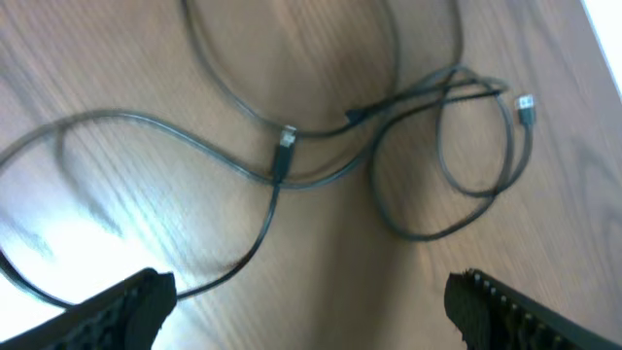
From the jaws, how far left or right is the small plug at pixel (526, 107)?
23.1 centimeters right
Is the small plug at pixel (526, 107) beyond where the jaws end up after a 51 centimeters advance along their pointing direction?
no
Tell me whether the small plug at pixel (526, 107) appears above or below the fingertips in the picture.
above
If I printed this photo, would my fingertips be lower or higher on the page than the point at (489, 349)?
higher
